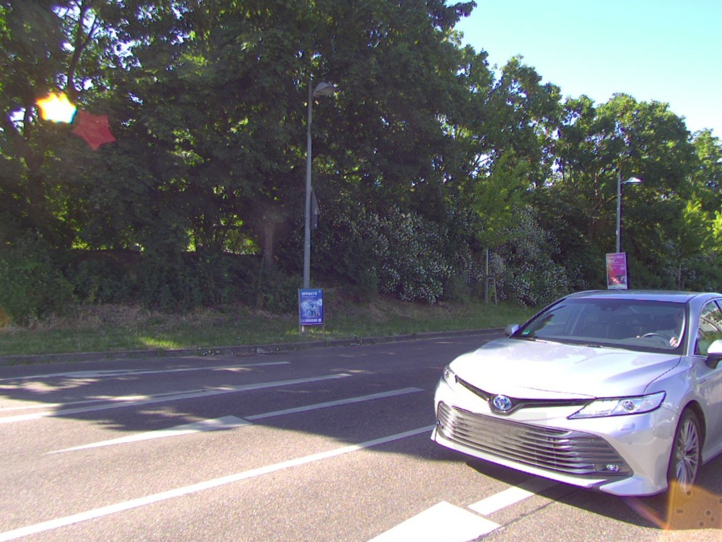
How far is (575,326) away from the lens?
6.17 m

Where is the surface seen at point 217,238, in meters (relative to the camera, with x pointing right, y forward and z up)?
(-5.47, 20.00, 1.20)

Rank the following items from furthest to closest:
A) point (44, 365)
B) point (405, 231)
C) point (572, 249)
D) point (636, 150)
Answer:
1. point (572, 249)
2. point (636, 150)
3. point (405, 231)
4. point (44, 365)

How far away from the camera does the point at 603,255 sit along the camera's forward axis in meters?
32.3

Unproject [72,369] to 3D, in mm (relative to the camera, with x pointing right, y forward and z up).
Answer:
(-4860, 8632, -1591)

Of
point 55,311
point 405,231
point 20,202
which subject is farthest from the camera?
point 405,231

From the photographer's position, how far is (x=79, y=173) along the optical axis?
11.9 meters

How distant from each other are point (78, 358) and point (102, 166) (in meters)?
4.53

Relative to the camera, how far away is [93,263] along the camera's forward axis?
523 inches

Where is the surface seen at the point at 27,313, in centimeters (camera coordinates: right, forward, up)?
(-755, 1155, -91)

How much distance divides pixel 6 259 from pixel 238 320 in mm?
5862

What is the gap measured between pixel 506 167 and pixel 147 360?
1983 cm

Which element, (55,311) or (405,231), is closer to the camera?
(55,311)

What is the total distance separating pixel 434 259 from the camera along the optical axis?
74.2 feet

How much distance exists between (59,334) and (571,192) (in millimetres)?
28656

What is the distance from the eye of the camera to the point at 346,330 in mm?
14289

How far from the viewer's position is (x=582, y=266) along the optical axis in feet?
99.2

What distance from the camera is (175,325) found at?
1311cm

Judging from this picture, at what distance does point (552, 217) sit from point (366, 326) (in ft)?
67.9

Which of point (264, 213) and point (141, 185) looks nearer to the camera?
point (141, 185)

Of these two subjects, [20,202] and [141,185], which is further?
[20,202]

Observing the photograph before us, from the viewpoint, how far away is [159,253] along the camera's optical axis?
1299 cm

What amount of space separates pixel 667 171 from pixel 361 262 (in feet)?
60.4
